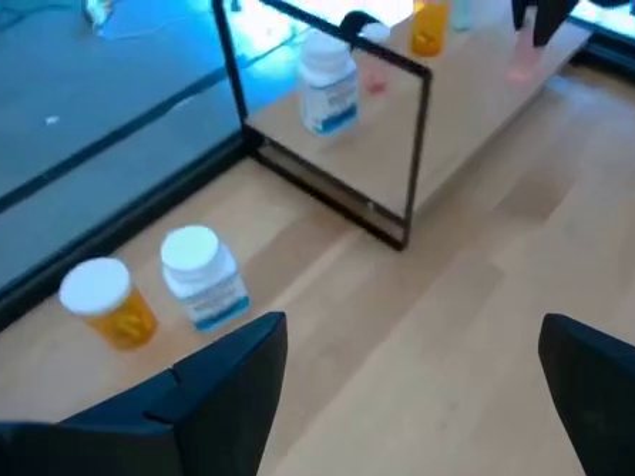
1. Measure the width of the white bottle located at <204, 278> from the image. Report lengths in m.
0.049 metres, roughly.
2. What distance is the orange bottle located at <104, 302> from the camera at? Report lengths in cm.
Somewhere near 30.8 centimetres.
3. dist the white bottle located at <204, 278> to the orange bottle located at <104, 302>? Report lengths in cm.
Straight line: 6.7 centimetres.
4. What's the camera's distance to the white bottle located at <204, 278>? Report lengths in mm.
Approximately 319 millimetres.
